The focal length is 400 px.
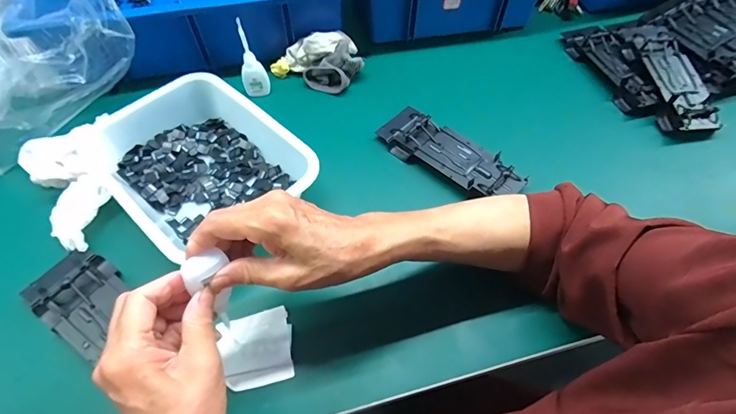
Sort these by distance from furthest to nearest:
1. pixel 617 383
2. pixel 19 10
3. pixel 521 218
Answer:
pixel 19 10, pixel 521 218, pixel 617 383

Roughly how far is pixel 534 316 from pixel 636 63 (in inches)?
16.81

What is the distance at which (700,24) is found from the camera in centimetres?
63.0

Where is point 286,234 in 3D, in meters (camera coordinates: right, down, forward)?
(-0.059, 0.020, 0.294)

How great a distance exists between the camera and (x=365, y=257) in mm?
319

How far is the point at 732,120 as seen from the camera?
1.800ft

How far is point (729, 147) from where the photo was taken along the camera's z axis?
540 mm

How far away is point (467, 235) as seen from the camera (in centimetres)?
35.5

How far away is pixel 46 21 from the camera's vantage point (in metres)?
0.499

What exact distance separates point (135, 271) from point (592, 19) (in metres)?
0.797

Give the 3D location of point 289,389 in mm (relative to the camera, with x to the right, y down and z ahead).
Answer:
(-73, 171, 377)

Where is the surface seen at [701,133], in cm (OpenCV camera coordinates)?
(44.0, -9.7, 53.4)

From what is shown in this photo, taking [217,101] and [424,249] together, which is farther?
[217,101]

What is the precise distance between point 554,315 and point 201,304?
13.18 inches

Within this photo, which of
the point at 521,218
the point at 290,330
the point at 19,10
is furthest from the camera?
the point at 19,10

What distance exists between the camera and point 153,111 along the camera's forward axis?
0.523 meters

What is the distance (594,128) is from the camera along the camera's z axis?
1.933 feet

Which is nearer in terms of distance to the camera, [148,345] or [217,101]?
[148,345]

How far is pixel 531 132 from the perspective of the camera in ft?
2.056

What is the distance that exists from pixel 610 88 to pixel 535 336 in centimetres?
40.0

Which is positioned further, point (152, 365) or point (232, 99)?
point (232, 99)

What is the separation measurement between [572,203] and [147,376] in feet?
1.211

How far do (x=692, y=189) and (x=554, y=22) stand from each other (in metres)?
0.362
